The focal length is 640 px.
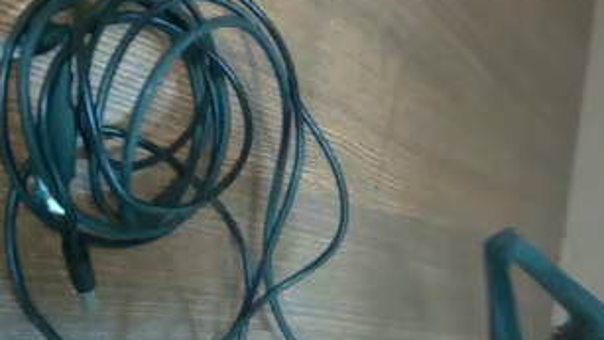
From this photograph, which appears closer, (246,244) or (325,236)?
(246,244)

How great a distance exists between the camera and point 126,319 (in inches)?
10.10

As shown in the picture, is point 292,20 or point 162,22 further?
point 292,20

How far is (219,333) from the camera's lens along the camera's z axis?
0.306 m

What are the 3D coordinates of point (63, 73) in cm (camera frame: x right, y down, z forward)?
(-8.1, -3.3, 20.7)

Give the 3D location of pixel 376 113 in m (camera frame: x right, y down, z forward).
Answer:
(0.044, -0.036, 0.412)

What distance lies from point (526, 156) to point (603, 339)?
0.365m

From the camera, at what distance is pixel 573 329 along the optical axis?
0.326 meters

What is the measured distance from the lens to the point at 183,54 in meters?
0.267

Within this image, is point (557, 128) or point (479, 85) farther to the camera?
point (557, 128)

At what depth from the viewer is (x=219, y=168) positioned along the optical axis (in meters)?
0.284

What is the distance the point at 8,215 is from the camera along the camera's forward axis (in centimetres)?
20.5

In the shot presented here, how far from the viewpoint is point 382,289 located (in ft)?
1.452

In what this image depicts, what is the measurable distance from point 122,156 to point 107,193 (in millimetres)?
20

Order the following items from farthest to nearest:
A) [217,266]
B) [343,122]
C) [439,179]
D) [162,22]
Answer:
[439,179], [343,122], [217,266], [162,22]

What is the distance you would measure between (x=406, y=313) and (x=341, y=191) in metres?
0.137

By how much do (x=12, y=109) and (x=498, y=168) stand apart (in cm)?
48.1

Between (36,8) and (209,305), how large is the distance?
159 millimetres

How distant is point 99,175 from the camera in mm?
235

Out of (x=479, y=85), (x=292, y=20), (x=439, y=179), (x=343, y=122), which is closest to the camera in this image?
(x=292, y=20)

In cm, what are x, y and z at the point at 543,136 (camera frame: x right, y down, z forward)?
(24.4, -3.5, 70.8)

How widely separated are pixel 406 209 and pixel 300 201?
0.130 m

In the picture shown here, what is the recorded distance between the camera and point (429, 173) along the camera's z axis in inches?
19.16
